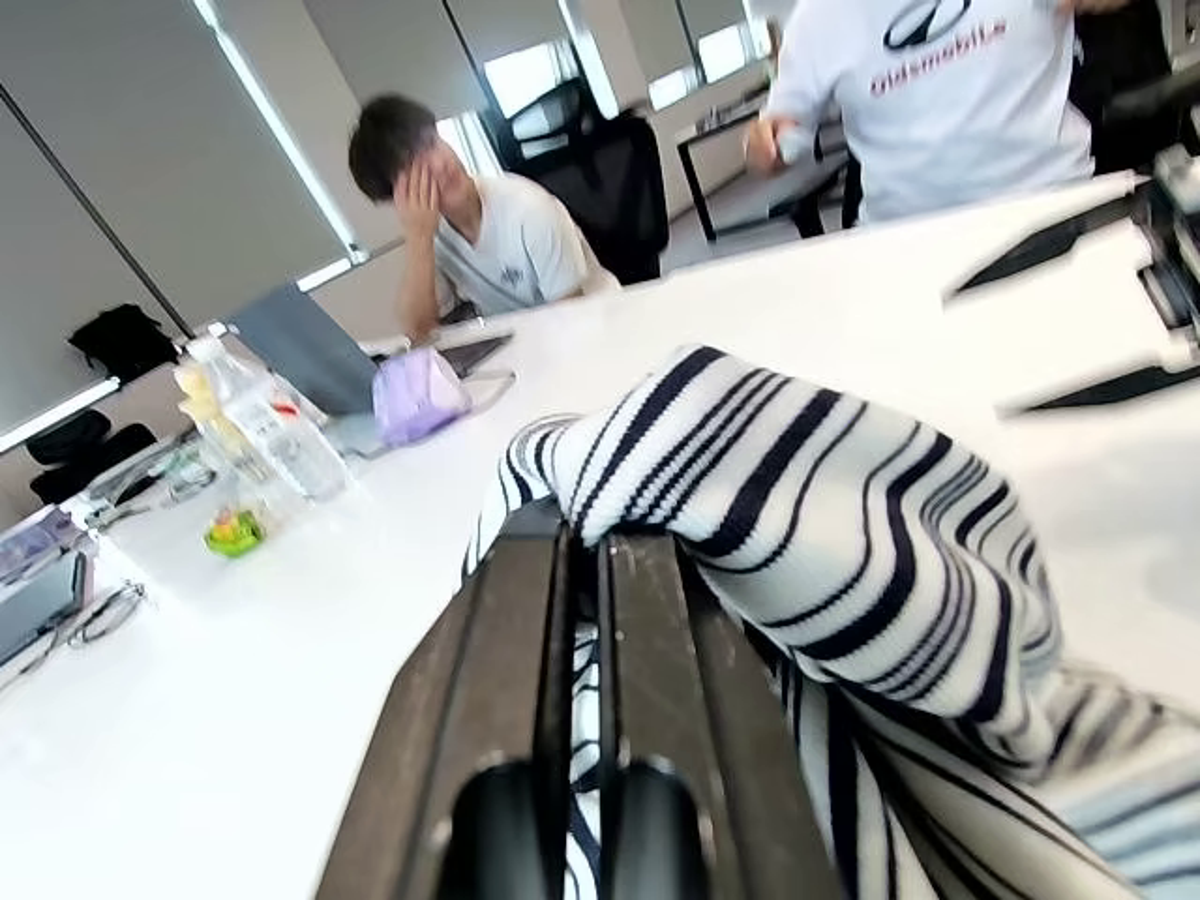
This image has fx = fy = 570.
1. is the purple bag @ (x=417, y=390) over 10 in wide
nope
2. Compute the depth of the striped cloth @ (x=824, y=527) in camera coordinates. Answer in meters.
0.085 m
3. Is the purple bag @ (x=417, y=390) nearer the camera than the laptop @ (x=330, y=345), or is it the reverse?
the purple bag
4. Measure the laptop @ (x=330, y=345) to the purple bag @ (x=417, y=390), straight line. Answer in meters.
0.214 m
